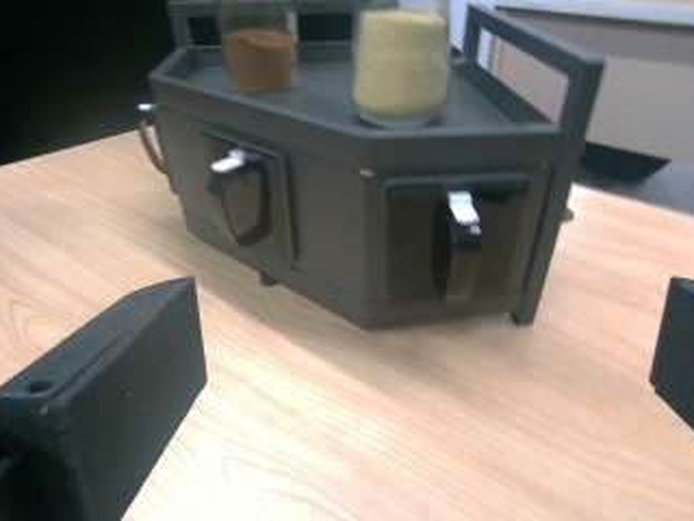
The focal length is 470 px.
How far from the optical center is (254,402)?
32.2 centimetres

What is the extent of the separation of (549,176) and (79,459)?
0.966 feet

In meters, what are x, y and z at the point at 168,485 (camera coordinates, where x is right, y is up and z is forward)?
(-0.100, -0.127, 0.274)

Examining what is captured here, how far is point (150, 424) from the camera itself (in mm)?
81

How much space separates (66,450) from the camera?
6.4 cm

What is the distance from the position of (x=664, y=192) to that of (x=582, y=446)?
6.890 ft

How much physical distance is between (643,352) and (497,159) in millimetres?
203

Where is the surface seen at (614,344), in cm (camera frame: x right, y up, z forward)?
(21.4, -6.7, 35.9)

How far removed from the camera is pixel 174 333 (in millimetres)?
86

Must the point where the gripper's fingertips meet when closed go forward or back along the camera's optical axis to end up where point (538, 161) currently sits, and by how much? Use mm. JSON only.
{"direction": "forward", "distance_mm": 176}

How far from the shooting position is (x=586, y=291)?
0.418m

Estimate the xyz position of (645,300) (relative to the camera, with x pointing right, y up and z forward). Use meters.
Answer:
(0.271, -0.037, 0.406)

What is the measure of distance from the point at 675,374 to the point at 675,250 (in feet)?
1.586

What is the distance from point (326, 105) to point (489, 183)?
0.176 meters

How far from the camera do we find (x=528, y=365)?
343 millimetres

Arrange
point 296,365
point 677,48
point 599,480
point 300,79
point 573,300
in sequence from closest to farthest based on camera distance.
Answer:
1. point 599,480
2. point 296,365
3. point 573,300
4. point 300,79
5. point 677,48

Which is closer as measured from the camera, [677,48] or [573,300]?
[573,300]

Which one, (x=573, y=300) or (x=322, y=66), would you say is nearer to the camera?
(x=573, y=300)

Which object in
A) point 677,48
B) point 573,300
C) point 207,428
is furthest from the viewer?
point 677,48

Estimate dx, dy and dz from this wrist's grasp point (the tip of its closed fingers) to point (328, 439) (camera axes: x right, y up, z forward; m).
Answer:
(-0.029, -0.105, 0.184)

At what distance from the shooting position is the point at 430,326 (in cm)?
38.3

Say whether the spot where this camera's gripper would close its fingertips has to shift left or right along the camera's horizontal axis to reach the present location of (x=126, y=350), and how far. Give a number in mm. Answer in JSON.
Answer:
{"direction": "left", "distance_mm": 52}

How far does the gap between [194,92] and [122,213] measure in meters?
0.233

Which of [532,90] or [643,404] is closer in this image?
[643,404]

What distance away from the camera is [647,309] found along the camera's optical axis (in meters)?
0.394

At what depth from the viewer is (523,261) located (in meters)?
0.339

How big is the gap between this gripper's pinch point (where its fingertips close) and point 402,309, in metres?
0.254
